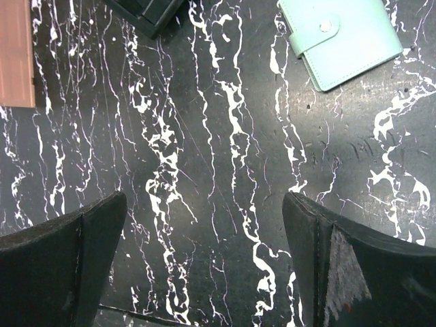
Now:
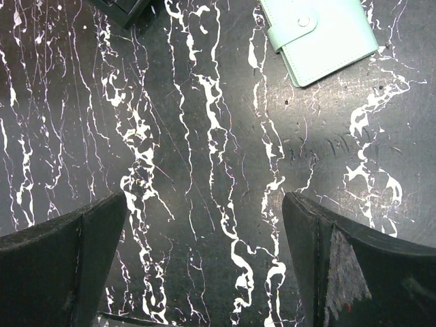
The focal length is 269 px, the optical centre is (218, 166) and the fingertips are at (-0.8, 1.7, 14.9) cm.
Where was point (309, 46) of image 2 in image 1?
[331, 50]
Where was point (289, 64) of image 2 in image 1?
[311, 69]
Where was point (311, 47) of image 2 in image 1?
[333, 52]
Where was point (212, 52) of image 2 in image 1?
[234, 59]
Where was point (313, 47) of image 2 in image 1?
[335, 51]
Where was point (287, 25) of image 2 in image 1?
[308, 31]
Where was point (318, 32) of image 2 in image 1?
[340, 37]
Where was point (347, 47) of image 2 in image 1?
[370, 50]
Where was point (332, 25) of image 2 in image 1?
[354, 29]
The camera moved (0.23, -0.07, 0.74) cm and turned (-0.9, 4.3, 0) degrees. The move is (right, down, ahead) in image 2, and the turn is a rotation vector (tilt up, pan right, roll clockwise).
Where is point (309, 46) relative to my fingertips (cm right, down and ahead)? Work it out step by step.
Match in image 1: (331, 50)
Lens distortion: small
Without the rotation = (331, 50) rotated by (0.9, -4.3, 0) degrees = (309, 48)
Shift in y = 48 - 46 = 2 px, too small to triangulate
Depth ≈ 24.6 cm
Right of the camera = (x - centre x) · depth / focal length = (309 - 218) · 24.6 / 269 = 8.3 cm
Down from the camera = (y - centre y) · depth / focal length = (46 - 166) · 24.6 / 269 = -11.0 cm
From the fingertips = (right, down, depth) - fingertips = (8.3, -11.0, 24.6) - (-0.8, 1.7, 14.9) = (9.1, -12.7, 9.7) cm
Between the fingers? no
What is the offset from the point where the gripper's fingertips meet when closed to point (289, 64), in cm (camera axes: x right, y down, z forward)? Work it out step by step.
Match in image 1: (311, 69)
Lens distortion: small
Without the rotation = (311, 69) rotated by (0.9, -4.3, 0) degrees = (289, 66)
Shift in y = 66 - 64 = 2 px, too small to triangulate
Depth ≈ 25.6 cm
Right of the camera = (x - centre x) · depth / focal length = (289 - 218) · 25.6 / 269 = 6.8 cm
Down from the camera = (y - centre y) · depth / focal length = (64 - 166) · 25.6 / 269 = -9.7 cm
From the fingertips = (right, down, depth) - fingertips = (6.8, -9.7, 25.6) - (-0.8, 1.7, 14.9) = (7.6, -11.4, 10.7) cm
Between the fingers? no
